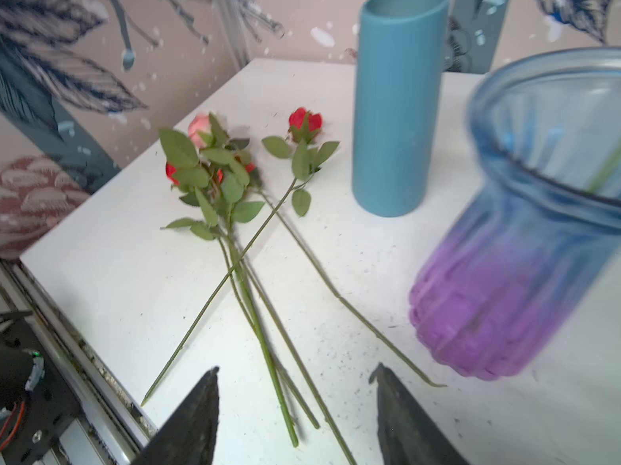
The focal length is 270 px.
Question: What's the camera's distance to the point at (157, 326) in millimetres?
Answer: approx. 336 mm

Question: What's the z-distance of the point at (585, 96) from the camera in millimetres?
Answer: approx. 134 mm

Question: So how far away from us is the point at (14, 399) in this picture in millimetres?
Answer: approx. 290 mm

